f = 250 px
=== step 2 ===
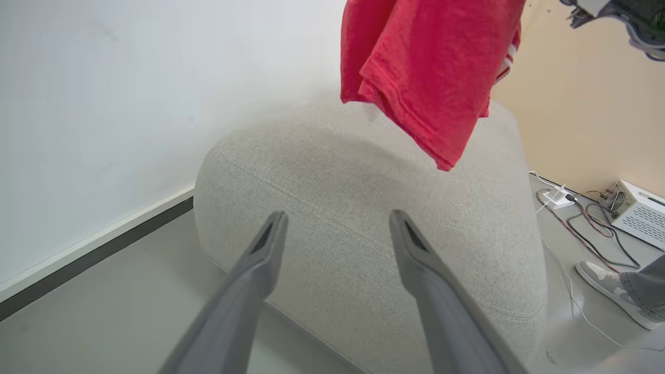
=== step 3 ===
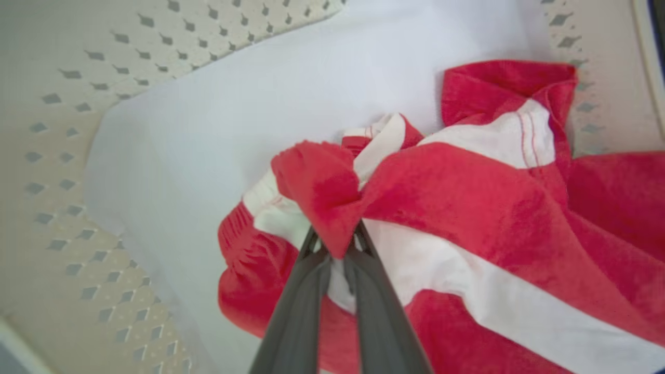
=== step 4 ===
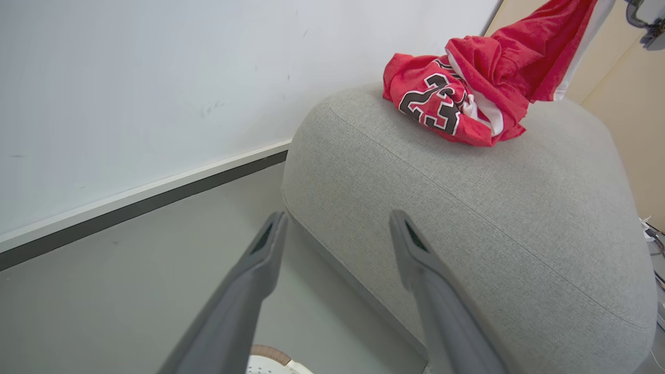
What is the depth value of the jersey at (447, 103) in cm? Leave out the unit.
31.3
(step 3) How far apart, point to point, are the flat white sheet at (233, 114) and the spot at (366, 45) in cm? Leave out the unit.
9.8
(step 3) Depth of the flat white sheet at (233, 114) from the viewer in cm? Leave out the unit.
16.0
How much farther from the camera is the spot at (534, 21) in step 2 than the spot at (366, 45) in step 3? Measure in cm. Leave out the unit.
97.1
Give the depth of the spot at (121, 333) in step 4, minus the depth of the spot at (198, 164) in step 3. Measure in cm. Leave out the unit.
22.3
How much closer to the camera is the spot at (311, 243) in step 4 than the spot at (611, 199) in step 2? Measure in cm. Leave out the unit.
71.6
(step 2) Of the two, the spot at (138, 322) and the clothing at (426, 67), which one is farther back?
spot at (138, 322)
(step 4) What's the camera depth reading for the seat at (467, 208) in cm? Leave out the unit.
30.7
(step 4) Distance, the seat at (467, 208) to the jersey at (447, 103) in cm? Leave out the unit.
13.2
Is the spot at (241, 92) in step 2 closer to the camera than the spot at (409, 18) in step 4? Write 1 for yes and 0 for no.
1
